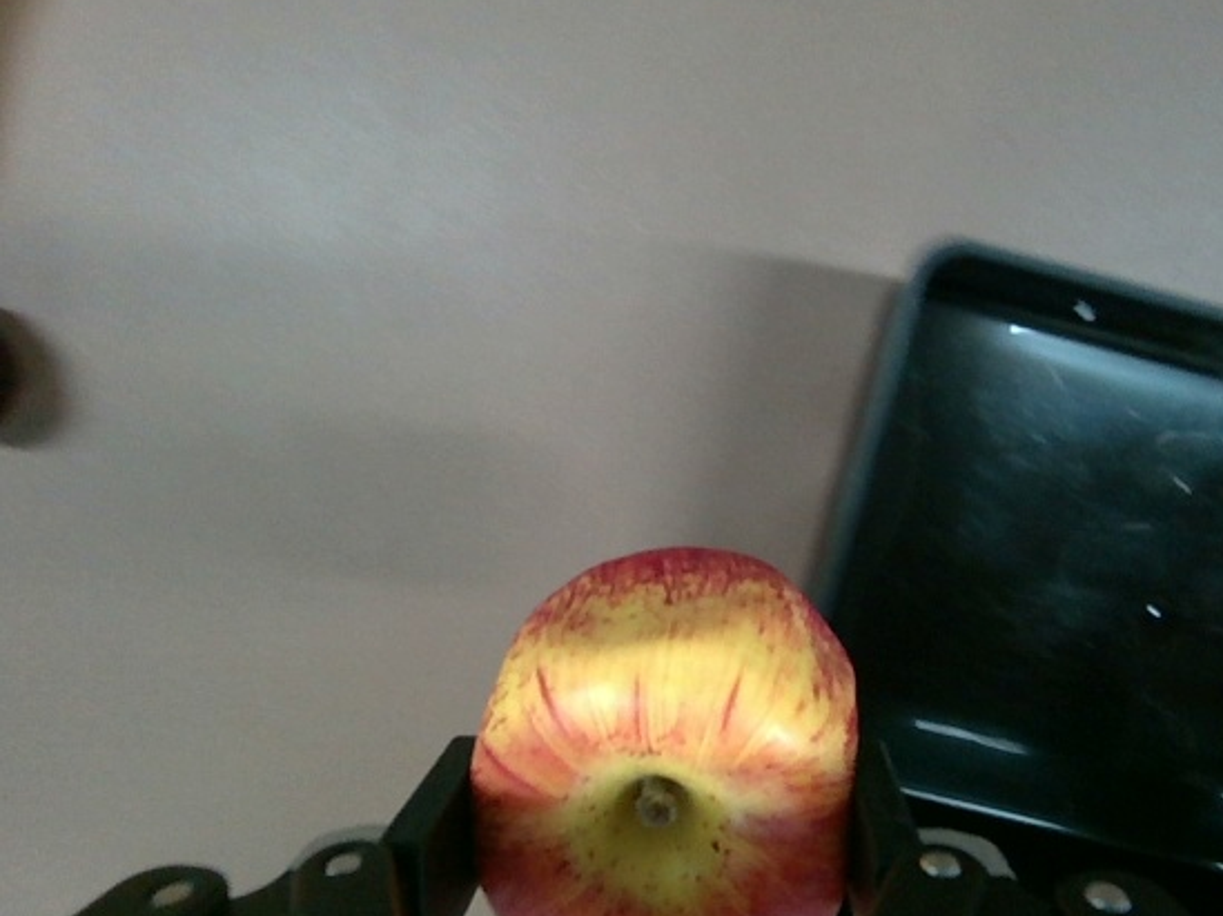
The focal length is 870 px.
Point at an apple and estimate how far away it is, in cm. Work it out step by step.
Position in the image: (664, 774)
Endpoints: (471, 777), (852, 777)
Span in the image = 852 - 471 = 381 px
True span ≈ 6.1 cm
Depth = focal length × true span / span in the image = 870 × 6.1 / 381 = 13.9 cm
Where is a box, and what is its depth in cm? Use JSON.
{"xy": [1159, 582], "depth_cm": 37.0}
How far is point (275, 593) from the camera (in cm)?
39.2
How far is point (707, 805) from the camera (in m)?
0.134
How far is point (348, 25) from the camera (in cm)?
34.1
